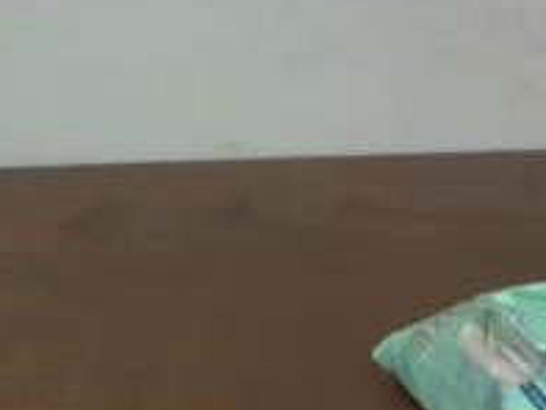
[request] distance camera pixel (236, 95)
No need to be exact.
[reply] Maybe 0.61 meters.
[request] Depth-wise, which is further back, pixel (383, 394) or pixel (317, 9)?
[reply] The farther one is pixel (317, 9).
[request] What's the z-distance of pixel (139, 101) from the camera? No need to be exact.
[reply] 0.60 meters.
[request] I need to know which is nearer the camera, pixel (261, 308) or pixel (200, 145).
[reply] Should be pixel (261, 308).
[request] how far is pixel (236, 95) from pixel (139, 101) in real life
No need to be exact.
[reply] Estimated: 0.06 meters.
[request] Please tell me the depth of pixel (478, 203) as seen from the camera. No need to be exact.
[reply] Roughly 0.59 meters from the viewpoint.
[request] For the log: distance between pixel (383, 394) and pixel (200, 145)? No need to be exact.
[reply] They're about 0.27 meters apart.
